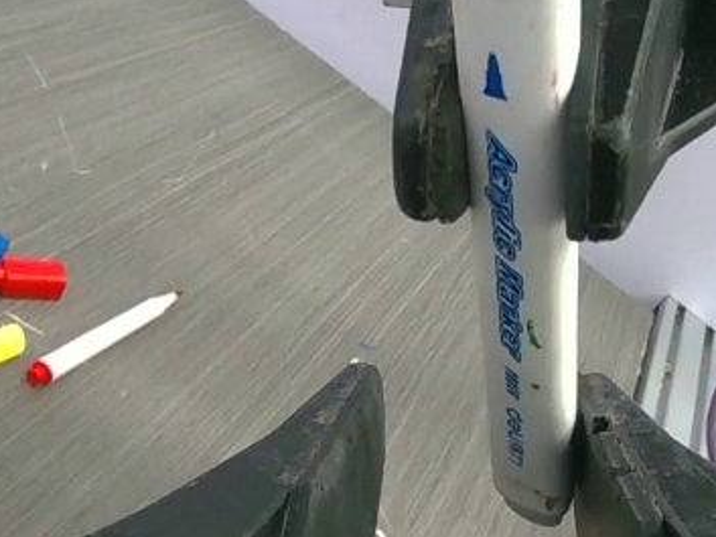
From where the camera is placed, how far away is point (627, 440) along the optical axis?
10.1cm

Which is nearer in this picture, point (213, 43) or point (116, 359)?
point (116, 359)

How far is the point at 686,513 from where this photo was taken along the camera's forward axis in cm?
7.9

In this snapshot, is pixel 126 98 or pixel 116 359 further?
pixel 126 98

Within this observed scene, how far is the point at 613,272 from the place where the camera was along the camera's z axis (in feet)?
2.24

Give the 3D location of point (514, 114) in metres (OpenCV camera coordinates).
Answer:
(0.015, -0.015, 0.084)

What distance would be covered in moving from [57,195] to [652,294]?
453 mm

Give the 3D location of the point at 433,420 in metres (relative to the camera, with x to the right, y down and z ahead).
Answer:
(0.039, 0.078, 0.445)

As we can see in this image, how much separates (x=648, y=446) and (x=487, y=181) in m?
0.04

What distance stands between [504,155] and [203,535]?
45mm

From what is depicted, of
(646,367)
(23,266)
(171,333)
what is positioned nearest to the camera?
(23,266)

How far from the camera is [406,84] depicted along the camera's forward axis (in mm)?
89

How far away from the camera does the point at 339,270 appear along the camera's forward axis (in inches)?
19.71

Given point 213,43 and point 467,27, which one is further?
point 213,43

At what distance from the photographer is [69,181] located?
1.465 feet

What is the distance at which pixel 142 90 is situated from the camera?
0.54 m

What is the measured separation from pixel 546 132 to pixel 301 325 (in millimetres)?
372

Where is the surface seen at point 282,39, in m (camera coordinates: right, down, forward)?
(-0.054, -0.173, 0.679)

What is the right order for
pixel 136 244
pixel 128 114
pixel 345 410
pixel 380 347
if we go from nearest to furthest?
pixel 345 410 → pixel 136 244 → pixel 380 347 → pixel 128 114

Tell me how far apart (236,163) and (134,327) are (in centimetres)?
16.4

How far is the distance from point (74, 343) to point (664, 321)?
1.475 ft

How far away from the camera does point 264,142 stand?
0.56 m

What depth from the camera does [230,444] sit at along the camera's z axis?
374 millimetres
